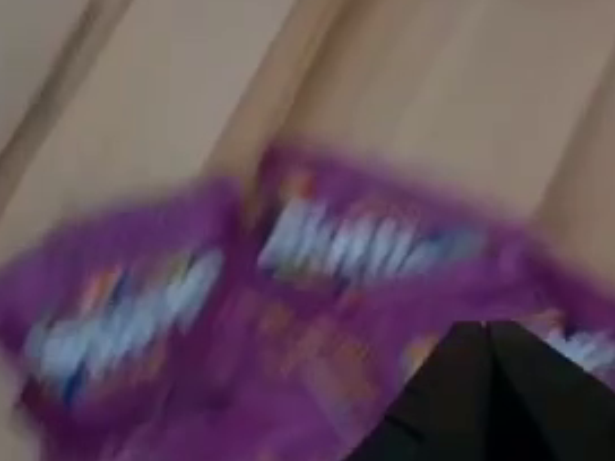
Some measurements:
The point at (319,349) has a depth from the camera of 20 cm.
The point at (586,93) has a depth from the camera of 21 cm.
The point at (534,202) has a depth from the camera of 21 cm.
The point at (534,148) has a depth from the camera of 21 cm.
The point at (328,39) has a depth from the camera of 22 cm.
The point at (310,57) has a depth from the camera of 22 cm.
